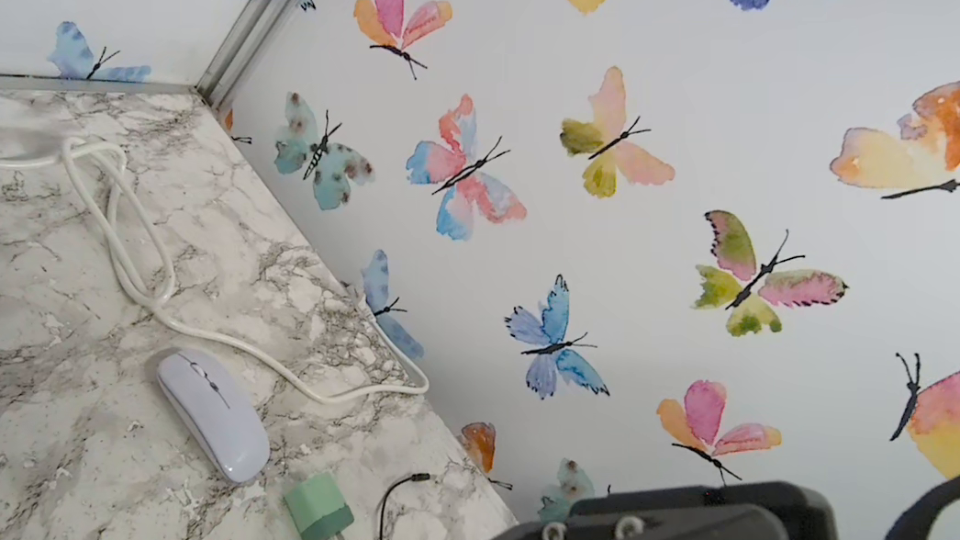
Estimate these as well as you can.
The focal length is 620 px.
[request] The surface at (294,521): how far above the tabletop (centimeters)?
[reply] 0.0 cm
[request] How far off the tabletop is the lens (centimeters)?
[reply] 38.9 cm
